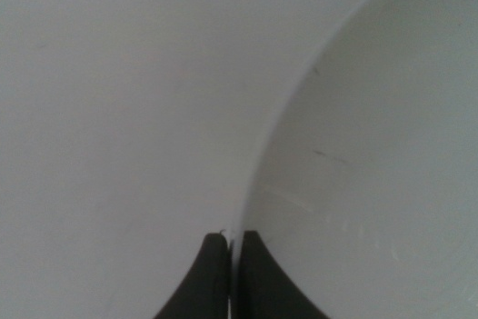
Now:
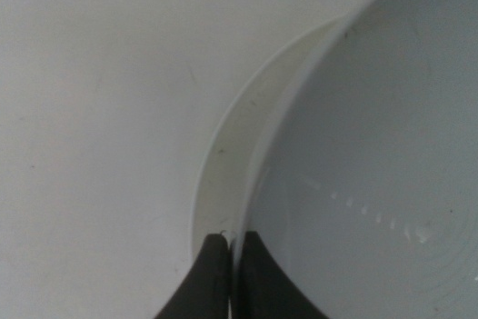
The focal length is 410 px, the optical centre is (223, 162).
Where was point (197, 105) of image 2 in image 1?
[247, 100]
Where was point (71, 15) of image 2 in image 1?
[159, 32]
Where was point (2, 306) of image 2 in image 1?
[96, 240]
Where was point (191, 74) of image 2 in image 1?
[243, 77]
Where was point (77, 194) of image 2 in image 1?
[155, 162]
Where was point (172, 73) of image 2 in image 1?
[229, 75]
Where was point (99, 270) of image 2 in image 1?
[166, 221]
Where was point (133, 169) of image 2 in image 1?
[196, 146]
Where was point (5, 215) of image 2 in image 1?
[104, 173]
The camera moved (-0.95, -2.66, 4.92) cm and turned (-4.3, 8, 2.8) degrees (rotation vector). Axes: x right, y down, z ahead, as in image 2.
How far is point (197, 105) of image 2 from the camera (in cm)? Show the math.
Same point in image 1: (247, 100)
Lens distortion: small
With the camera's turn undone = (247, 100) rotated by (4.3, -8, -2.8) degrees = (186, 68)
Parallax in y = 68 - 105 = -37 px
Pixels from centre = 68 - 162 = -94 px
Depth = (focal length × move down - pixels from centre × move ahead) / parallax = (410 × (-2.66) - (-94) × 4.92) / (-37) = (-1090.6 - (-462.48)) / (-37) = -628.12 / (-37) = 17.0 cm
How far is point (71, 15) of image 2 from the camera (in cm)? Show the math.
Same point in image 1: (159, 32)
Lens distortion: small
With the camera's turn undone = (159, 32) rotated by (4.3, -8, -2.8) degrees = (88, -3)
Parallax in y = -3 - 15 = -18 px
Pixels from centre = -3 - 162 = -165 px
Depth = (focal length × move down - pixels from centre × move ahead) / parallax = (410 × (-2.66) - (-165) × 4.92) / (-18) = (-1090.6 - (-811.8)) / (-18) = -278.8 / (-18) = 15.5 cm
